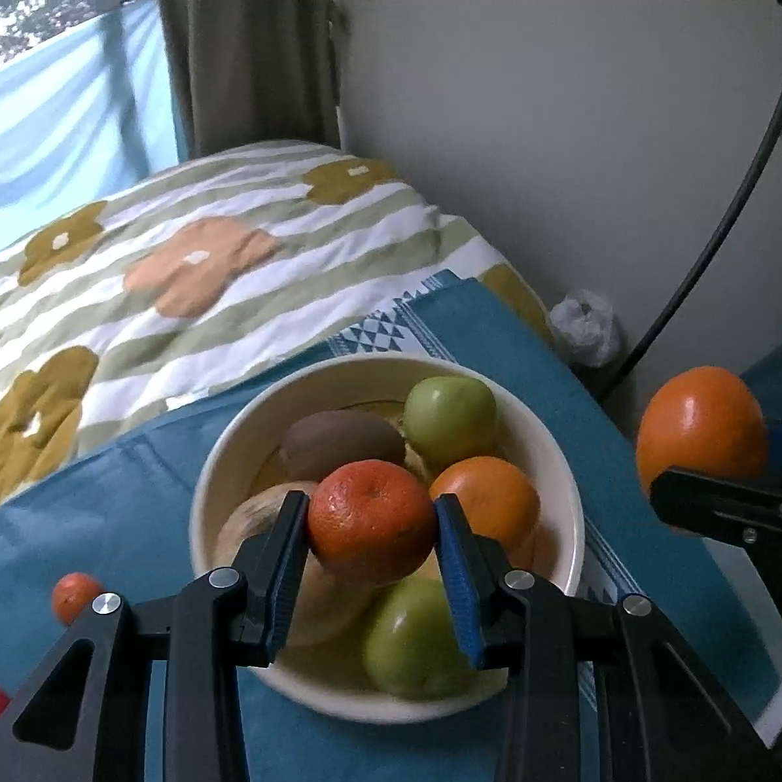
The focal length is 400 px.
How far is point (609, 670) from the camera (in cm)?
5.4
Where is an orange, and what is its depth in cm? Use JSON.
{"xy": [370, 515], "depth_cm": 10.1}
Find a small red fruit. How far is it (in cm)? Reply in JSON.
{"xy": [75, 589], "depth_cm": 15.5}
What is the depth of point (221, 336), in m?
0.565
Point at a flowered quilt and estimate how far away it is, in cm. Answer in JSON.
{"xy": [173, 288], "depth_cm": 60.6}
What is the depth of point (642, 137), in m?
0.446
